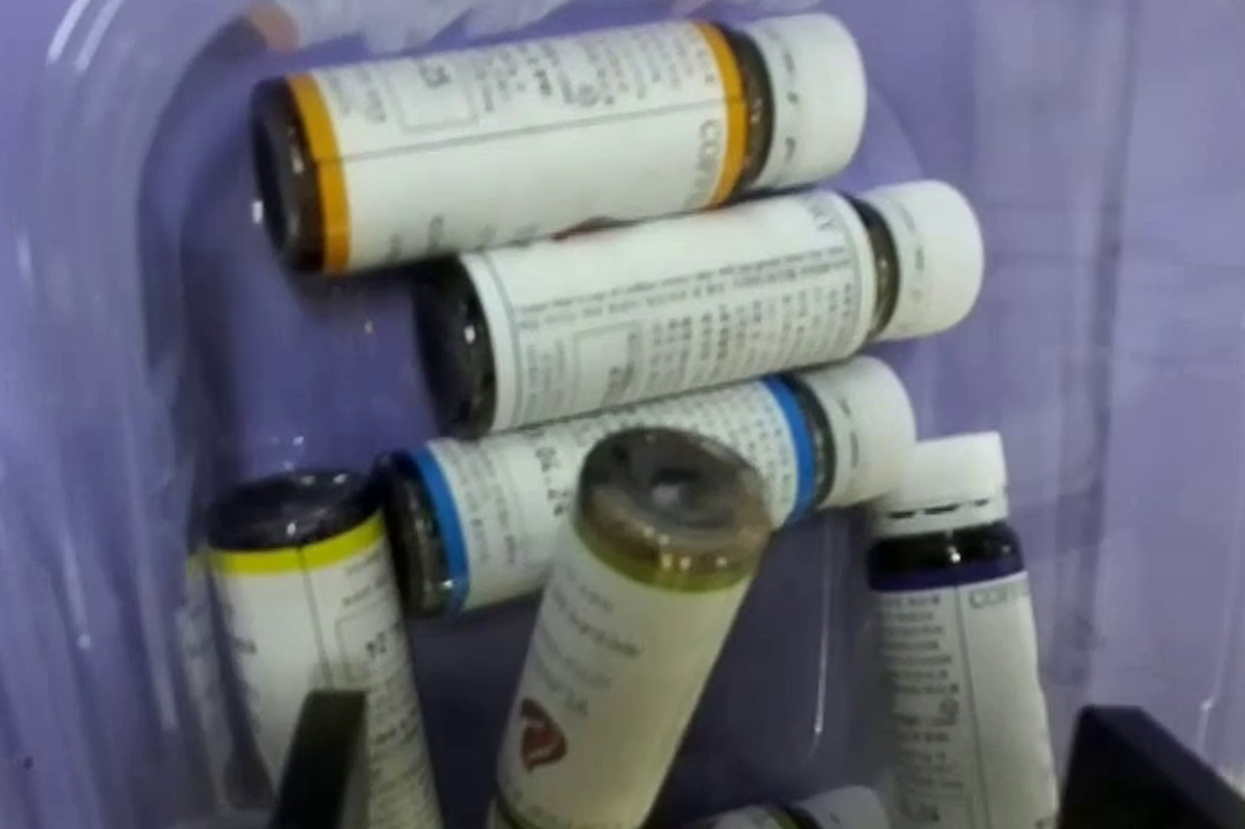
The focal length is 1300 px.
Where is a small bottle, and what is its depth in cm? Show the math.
Location: (978, 792)
Edges: (887, 695), (1040, 677)
Size in pixels = √((1040 − 887)² + (695 − 677)²) = 154 px
Physical size ≈ 2.3 cm
Distance from the camera = focal length × physical size ÷ size in pixels = 1300 × 2.3 ÷ 154 = 19.4 cm
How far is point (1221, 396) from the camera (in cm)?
24.0
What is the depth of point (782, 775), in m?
0.235
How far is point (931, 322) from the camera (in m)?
0.189
